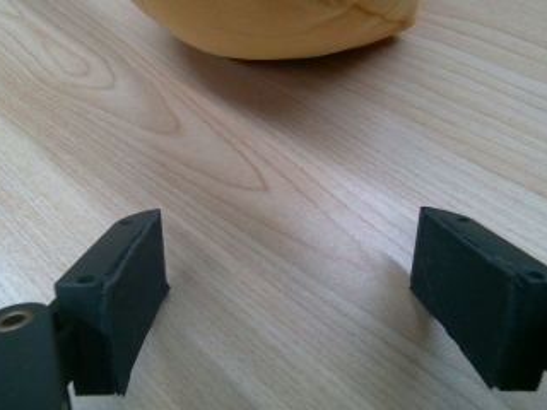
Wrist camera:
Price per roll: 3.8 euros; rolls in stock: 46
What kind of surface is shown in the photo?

It is a pale, flat surface with a wood-grain pattern.

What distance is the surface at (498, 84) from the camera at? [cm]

Approx. 15.0 cm.

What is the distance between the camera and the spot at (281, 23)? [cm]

Approx. 11.8 cm.

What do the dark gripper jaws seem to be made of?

Hard plastic, by the look of it

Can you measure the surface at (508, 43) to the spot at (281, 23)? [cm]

Approx. 10.9 cm.

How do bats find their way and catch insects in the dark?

Many bats make high-pitched calls and listen for the echoes.

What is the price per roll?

3.8 euros

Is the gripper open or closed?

Open

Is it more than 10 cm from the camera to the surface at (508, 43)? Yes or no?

Yes.

